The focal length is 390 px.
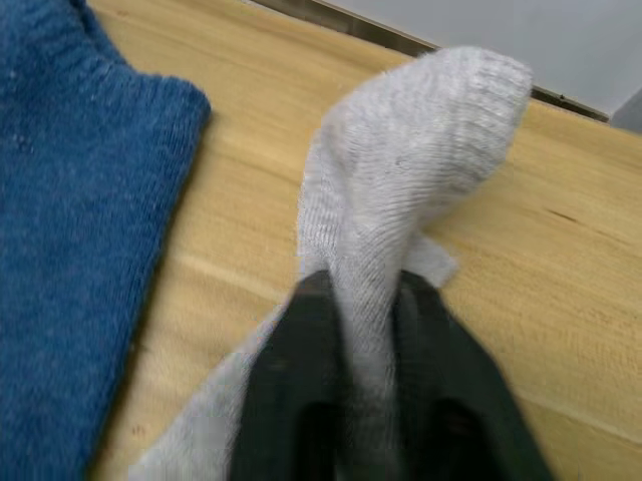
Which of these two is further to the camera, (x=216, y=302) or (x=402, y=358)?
(x=216, y=302)

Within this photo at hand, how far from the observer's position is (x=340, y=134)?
4.01 inches

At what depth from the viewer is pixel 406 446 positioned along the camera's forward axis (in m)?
0.07

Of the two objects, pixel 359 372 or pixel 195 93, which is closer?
pixel 359 372

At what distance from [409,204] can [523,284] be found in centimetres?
6.1

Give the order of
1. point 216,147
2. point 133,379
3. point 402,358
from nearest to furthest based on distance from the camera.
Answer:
point 402,358 < point 133,379 < point 216,147

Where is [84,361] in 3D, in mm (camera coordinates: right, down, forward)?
(-56, 29, 92)

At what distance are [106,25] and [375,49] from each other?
0.11 m

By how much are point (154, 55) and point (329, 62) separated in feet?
0.22

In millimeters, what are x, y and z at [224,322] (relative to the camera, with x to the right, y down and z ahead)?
(-27, 23, 108)

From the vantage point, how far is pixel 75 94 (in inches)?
4.99

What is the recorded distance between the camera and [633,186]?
145 mm

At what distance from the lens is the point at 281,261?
118 millimetres

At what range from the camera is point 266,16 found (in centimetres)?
16.3

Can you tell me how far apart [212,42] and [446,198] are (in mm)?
115

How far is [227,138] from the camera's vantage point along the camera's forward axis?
134 millimetres

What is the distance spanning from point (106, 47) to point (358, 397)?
0.488 feet

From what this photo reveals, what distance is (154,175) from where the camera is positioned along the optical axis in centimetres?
11.7

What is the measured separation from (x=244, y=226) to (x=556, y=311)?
3.94 inches

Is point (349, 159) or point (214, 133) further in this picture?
point (214, 133)

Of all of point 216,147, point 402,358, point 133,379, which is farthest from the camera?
point 216,147

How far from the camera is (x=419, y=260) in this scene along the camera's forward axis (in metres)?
0.11

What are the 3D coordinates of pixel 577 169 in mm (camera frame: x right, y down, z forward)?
(96, -26, 146)
